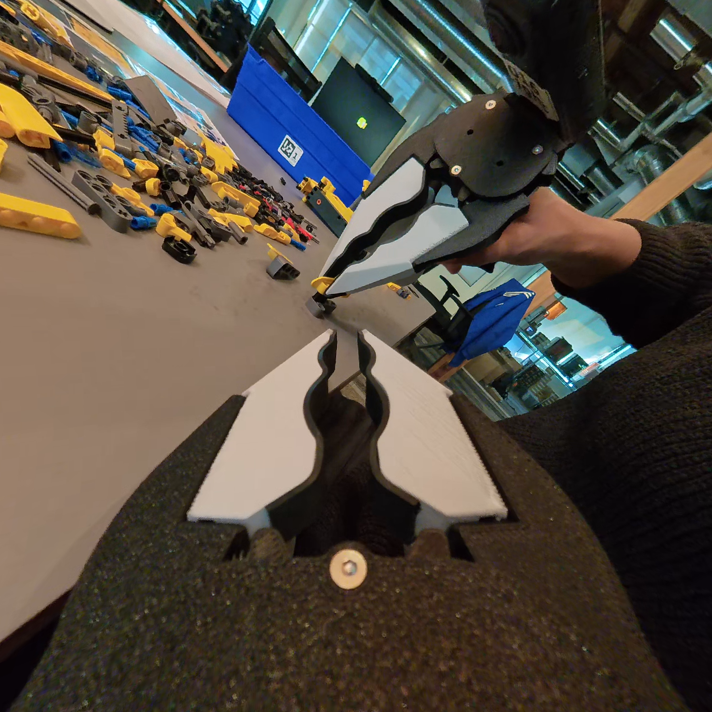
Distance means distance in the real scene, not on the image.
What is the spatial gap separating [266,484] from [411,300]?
0.555 meters

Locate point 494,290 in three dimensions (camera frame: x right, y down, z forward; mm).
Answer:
(1084, -503, 2530)

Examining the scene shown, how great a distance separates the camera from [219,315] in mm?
157

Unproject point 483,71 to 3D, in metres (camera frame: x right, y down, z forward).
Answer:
(1.726, -3.814, 4.457)

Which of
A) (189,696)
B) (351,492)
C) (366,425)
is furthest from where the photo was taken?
(366,425)

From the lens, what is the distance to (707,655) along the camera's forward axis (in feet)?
0.357

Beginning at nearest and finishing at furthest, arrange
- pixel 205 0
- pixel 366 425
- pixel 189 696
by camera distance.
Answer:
pixel 189 696 → pixel 366 425 → pixel 205 0

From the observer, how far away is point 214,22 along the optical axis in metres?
1.972

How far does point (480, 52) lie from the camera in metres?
4.314

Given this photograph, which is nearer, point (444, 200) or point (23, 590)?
point (23, 590)

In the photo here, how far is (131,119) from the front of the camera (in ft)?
0.776

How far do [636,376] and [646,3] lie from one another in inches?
167.41

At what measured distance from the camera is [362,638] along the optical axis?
43 mm

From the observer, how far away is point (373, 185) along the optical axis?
22.3cm

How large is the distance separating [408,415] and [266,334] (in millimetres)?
111

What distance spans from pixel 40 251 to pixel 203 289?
0.061 meters

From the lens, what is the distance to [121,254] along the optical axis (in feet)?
0.452

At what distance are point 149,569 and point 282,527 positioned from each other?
0.024 metres

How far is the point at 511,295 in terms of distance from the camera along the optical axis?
2327 mm

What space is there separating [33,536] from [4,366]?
4.5 centimetres

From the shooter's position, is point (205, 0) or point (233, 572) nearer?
point (233, 572)

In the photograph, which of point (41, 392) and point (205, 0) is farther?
point (205, 0)

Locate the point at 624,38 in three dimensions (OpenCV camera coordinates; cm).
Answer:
(241.3, -284.0, 300.2)
